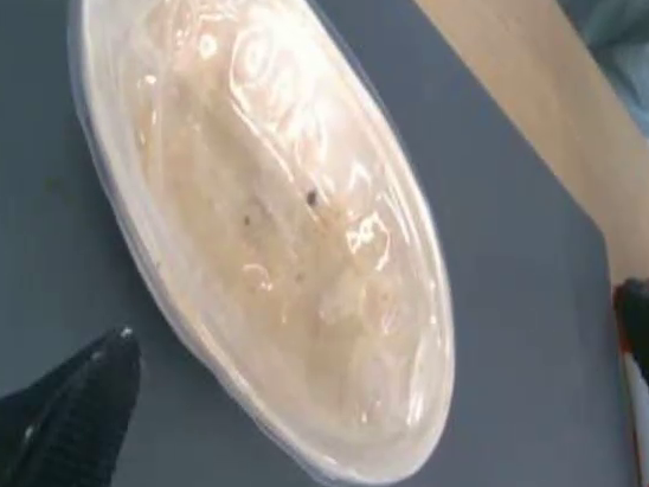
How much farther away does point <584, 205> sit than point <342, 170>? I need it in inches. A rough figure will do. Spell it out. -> fifteen inches
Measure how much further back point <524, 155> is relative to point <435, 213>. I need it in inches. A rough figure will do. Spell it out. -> six inches
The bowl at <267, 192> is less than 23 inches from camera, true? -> yes
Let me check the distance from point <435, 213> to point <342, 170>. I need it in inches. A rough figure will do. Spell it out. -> six inches
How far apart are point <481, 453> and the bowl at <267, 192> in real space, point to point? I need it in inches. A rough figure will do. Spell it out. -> nine inches
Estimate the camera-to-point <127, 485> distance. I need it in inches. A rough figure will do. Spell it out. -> nine inches
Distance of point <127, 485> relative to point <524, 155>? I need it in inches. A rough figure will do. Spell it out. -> nineteen inches
